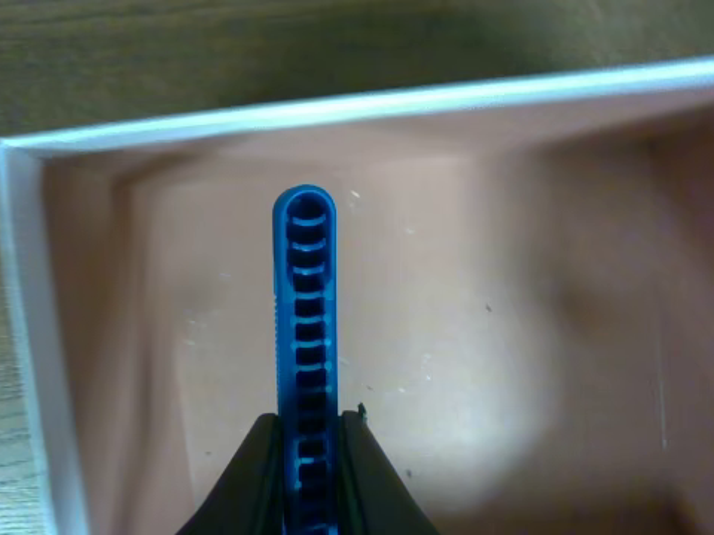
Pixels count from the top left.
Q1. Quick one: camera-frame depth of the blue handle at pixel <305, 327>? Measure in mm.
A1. 85 mm

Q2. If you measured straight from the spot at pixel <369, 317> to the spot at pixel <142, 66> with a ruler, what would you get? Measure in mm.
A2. 128 mm

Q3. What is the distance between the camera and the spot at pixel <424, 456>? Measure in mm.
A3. 192 mm

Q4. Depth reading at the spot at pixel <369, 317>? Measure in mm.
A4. 187 mm

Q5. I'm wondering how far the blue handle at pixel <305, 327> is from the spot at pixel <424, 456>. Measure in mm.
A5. 130 mm

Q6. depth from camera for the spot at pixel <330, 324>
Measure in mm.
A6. 85 mm

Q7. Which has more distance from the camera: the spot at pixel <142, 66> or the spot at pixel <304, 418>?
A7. the spot at pixel <142, 66>

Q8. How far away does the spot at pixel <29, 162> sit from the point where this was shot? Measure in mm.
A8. 94 mm

